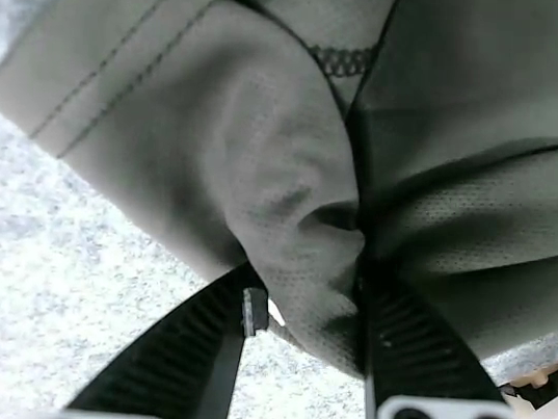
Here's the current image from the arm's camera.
Question: how about the spot at (159, 51), is it farther than 5cm from the camera
(Y/N)
Answer: Y

Question: How far away from the viewer does the spot at (144, 401) sit?
Answer: It's about 8.1cm away.

Question: Tell me the distance from the viewpoint to the spot at (267, 98).
Answer: About 9.9cm.

Question: Depth to the spot at (253, 76), please.
Answer: Maybe 9.9cm.

Question: Let me check the distance from the spot at (23, 139) to the spot at (267, 98).
Answer: It comes to 6.3cm.

Question: What depth does the camera see the spot at (454, 5) at?
Answer: Estimated at 10.7cm.

